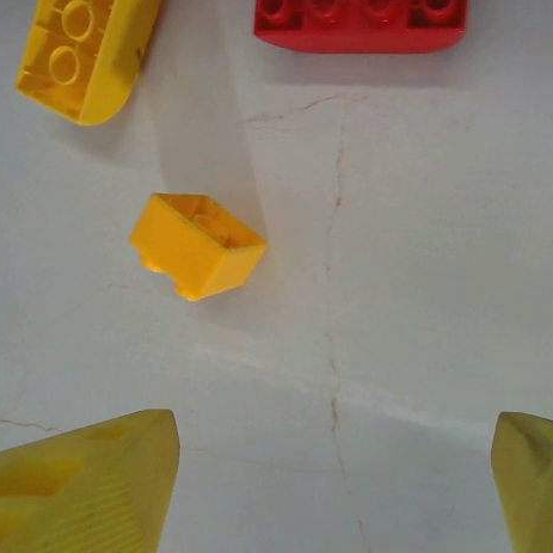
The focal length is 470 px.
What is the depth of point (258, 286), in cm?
17.3
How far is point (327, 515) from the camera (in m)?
0.18
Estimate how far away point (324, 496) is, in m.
0.17
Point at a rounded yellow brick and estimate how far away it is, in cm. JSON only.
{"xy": [81, 35], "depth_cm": 15.9}
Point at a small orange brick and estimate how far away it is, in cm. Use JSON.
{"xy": [197, 246], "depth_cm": 14.3}
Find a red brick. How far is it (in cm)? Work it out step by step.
Position in the image: (363, 10)
Edges: (255, 16), (467, 16)
Apparent span = 467 − 255 = 212 px
Actual span ≈ 6.2 cm
Distance = focal length × actual span ÷ apparent span = 470 × 6.2 ÷ 212 = 13.7 cm
